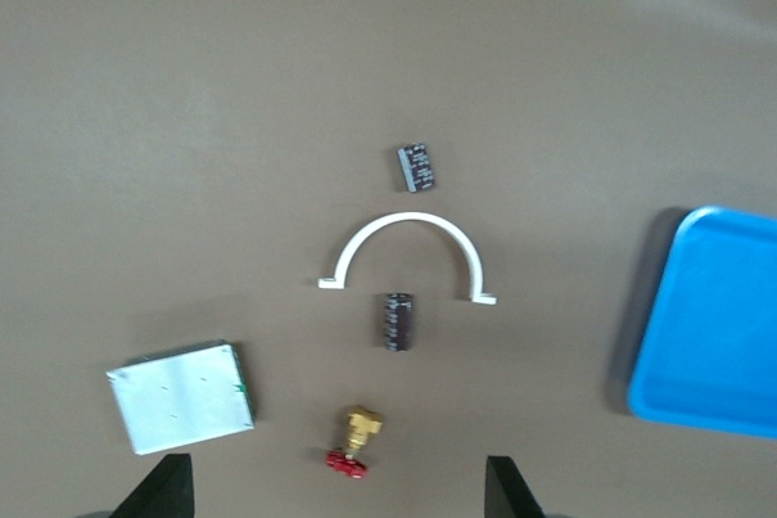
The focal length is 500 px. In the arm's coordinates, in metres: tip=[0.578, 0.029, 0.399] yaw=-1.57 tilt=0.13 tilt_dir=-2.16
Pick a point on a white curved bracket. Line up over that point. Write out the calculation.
White curved bracket: pixel (335, 282)
Where the gripper would land: (322, 294)
Gap right in the image ≈ 0.014 m
Gap up in the image ≈ 0.016 m
Image right, in the arm's axes = (cos(yaw), sin(yaw)) = (cos(-1.57), sin(-1.57)) = (0.001, -1.000)
Image up, in the arm's axes = (-sin(yaw), cos(yaw)) = (1.000, 0.001)
Move = gap right × image right + gap up × image up = 0.014 × (0.001, -1.000) + 0.016 × (1.000, 0.001) = (0.016, -0.014) m
New position = tip + move = (0.578, 0.029) + (0.016, -0.014) = (0.594, 0.015) m
Length of the move = √(0.016² + (-0.014)²) = 0.021 m
Lined up to begin with (within 0.02 m)? 0.021 ≥ 0.02, so no
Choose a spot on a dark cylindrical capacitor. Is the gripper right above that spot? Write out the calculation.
Dark cylindrical capacitor: pixel (398, 302)
Where the gripper would land: (322, 294)
Gap right in the image ≈ 0.083 m
Gap up in the image ≈ -0.009 m
Image right, in the arm's axes = (cos(yaw), sin(yaw)) = (cos(-1.57), sin(-1.57)) = (0.001, -1.000)
Image up, in the arm's axes = (-sin(yaw), cos(yaw)) = (1.000, 0.001)
Move = gap right × image right + gap up × image up = 0.083 × (0.001, -1.000) + (-0.009) × (1.000, 0.001) = (-0.009, -0.083) m
New position = tip + move = (0.578, 0.029) + (-0.009, -0.083) = (0.569, -0.054) m
Length of the move = √((-0.009)² + (-0.083)²) = 0.083 m
Lined up (within 0.02 m)? 0.083 ≥ 0.02, so no
